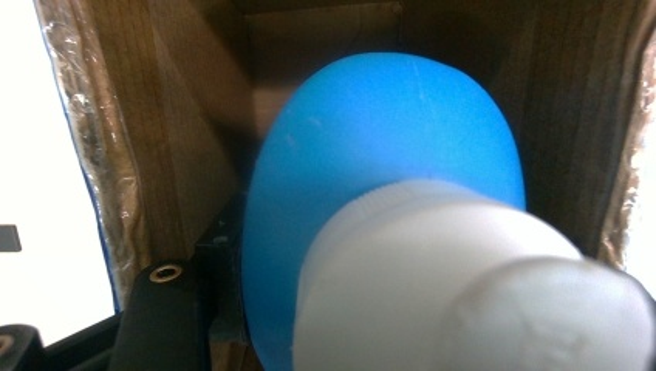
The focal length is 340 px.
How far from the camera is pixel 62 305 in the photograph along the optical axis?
0.856 ft

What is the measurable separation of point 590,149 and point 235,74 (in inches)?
5.63

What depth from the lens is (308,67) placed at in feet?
0.677

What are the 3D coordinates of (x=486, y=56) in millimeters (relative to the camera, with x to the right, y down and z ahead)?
(48, -40, 102)

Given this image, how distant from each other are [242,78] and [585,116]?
0.151 metres

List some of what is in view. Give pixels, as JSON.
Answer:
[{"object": "white cap", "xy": [464, 286]}, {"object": "blue bottle", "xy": [387, 139]}]

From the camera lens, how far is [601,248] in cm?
6.6

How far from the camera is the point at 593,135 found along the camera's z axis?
0.066 m

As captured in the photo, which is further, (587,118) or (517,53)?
(517,53)

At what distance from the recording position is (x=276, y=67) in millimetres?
206

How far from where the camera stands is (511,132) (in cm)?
9.0

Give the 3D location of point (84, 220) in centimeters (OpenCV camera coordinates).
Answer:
(-17.6, 2.5, 24.1)

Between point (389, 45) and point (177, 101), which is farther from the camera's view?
point (389, 45)

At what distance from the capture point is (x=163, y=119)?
0.078 m

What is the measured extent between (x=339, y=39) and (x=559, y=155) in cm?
15.8

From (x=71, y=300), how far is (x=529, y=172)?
32.1 centimetres

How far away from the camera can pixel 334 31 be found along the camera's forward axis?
0.201 meters

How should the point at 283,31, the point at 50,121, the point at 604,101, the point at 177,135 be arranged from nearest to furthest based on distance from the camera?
1. the point at 604,101
2. the point at 177,135
3. the point at 283,31
4. the point at 50,121
